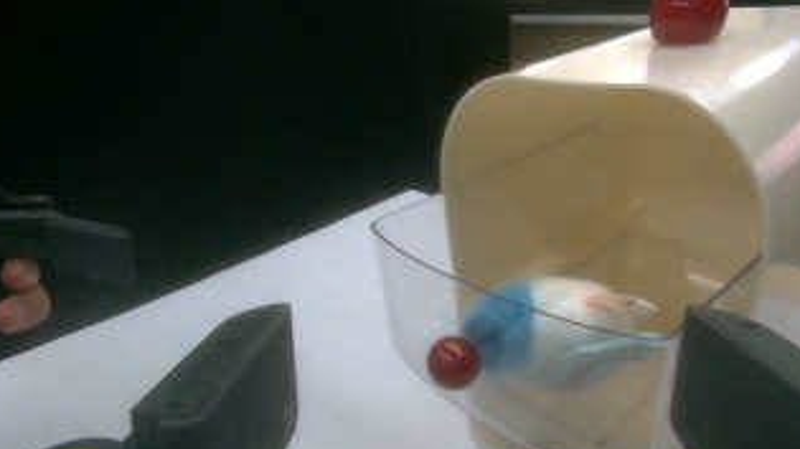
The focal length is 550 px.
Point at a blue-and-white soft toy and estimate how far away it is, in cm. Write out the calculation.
Position in the image: (547, 328)
Endpoints: (466, 333), (653, 333)
Span in pixels = 653 − 466 = 187 px
True span ≈ 5.5 cm
Distance = focal length × true span ÷ span in pixels = 550 × 5.5 ÷ 187 = 16.2 cm
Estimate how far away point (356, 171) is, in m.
1.08
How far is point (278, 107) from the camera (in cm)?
92.7
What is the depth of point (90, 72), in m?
0.72
